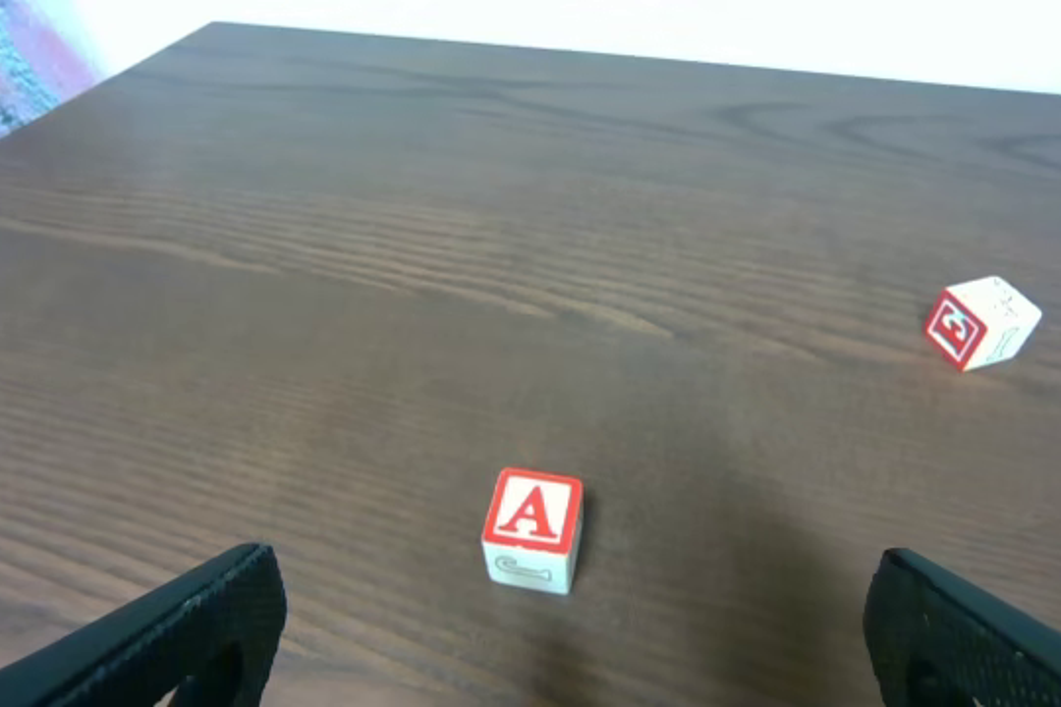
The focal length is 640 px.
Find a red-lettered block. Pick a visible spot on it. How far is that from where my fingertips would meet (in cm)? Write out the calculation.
Where the fingertips would meet: pixel (561, 580), depth ≈ 9.5 cm
Red-lettered block: pixel (983, 323), depth ≈ 28.3 cm
Forward = object depth - fingertip depth = 28.3 - 9.5 = 18.8 cm
Right of the fingertips ≈ 18.6 cm
Down from the fingertips ≈ -4.8 cm
Straight-line distance = √(forward² + right² + down²) = √(18.8² + 18.6² + (-4.8)²) = 26.9 cm
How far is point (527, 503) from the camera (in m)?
0.222
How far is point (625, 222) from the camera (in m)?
0.388
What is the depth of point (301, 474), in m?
0.266
